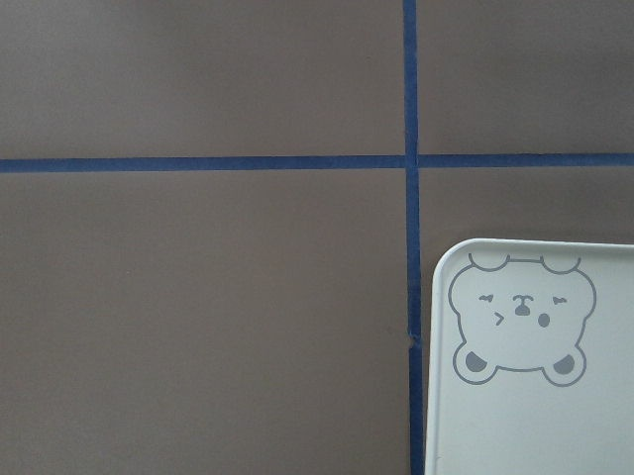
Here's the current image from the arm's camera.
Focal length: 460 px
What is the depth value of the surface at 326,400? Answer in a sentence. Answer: The z-distance from the camera to the surface at 326,400 is 34.5 centimeters.
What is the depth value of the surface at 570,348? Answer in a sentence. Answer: The z-distance from the camera to the surface at 570,348 is 34.7 centimeters.
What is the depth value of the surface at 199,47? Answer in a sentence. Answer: The z-distance from the camera to the surface at 199,47 is 34.6 centimeters.
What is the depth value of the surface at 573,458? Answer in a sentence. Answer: The z-distance from the camera to the surface at 573,458 is 34.5 centimeters.
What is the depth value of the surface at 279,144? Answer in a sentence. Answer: The z-distance from the camera to the surface at 279,144 is 34.6 centimeters.
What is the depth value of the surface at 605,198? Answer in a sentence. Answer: The z-distance from the camera to the surface at 605,198 is 35.1 centimeters.
